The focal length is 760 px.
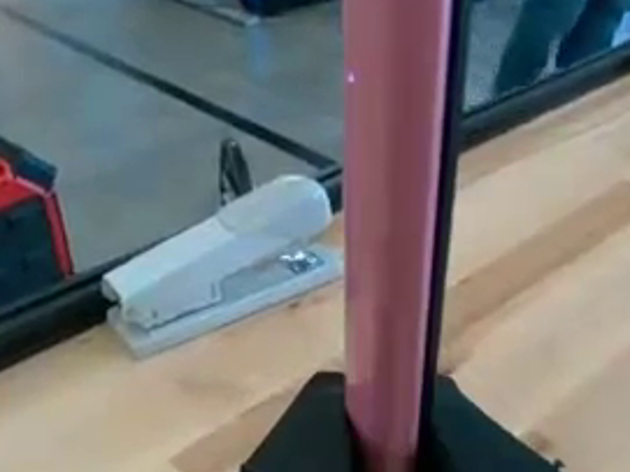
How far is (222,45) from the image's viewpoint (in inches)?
134.22

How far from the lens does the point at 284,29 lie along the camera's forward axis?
3582mm

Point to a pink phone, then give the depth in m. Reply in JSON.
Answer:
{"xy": [394, 140], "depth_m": 0.069}

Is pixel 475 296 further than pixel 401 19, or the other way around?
pixel 475 296

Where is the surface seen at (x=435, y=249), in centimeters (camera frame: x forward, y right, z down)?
(7.6, 1.2, 0.1)

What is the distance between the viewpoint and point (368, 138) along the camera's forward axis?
0.231 feet

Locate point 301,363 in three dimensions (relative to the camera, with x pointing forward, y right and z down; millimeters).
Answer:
(346, -6, 60)

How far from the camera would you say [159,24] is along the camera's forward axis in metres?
3.685

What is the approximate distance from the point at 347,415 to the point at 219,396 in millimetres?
250

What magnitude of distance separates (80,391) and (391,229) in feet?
0.953

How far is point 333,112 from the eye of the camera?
108.49 inches

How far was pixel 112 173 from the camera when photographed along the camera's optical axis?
7.757ft

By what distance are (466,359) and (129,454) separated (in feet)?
0.515

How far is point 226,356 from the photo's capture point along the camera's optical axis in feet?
1.150

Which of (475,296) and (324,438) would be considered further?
(475,296)

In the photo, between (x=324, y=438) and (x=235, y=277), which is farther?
(x=235, y=277)

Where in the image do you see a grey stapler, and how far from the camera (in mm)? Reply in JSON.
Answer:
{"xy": [226, 263], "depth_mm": 363}

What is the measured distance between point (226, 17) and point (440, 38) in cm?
381.7

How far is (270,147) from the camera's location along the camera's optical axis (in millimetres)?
2531
